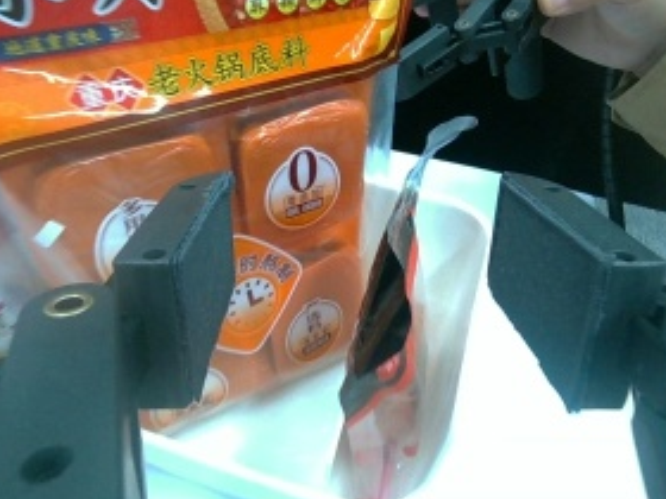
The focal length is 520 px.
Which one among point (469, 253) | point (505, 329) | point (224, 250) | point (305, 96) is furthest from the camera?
point (505, 329)

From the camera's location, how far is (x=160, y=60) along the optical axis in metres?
0.164

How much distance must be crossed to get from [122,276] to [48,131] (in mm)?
101

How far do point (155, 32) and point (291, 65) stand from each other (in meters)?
0.050

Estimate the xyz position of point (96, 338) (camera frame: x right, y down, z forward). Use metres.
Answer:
(-0.031, 0.012, 0.068)

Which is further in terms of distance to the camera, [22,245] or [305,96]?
[305,96]

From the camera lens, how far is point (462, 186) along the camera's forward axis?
1.377ft

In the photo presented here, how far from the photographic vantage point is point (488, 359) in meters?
0.303

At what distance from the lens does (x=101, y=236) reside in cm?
17.4

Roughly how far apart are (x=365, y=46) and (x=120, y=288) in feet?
0.509

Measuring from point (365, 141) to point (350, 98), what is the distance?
2.2 centimetres

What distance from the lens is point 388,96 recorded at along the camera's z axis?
0.741 feet

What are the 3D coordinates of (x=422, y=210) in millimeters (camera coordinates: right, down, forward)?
(45, -20, 263)

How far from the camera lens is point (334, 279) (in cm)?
25.2

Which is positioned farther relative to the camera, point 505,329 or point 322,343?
point 505,329

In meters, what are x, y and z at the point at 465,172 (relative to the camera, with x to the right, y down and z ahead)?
(0.111, -0.065, 0.433)

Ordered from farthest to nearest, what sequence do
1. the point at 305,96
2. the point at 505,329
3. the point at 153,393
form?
1. the point at 505,329
2. the point at 305,96
3. the point at 153,393

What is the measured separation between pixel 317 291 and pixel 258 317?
3.3 cm

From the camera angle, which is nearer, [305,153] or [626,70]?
[305,153]

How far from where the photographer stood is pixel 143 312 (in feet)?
0.260

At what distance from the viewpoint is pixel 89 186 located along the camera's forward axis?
0.547 feet

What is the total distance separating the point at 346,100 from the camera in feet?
0.678

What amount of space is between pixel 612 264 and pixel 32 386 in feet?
0.265
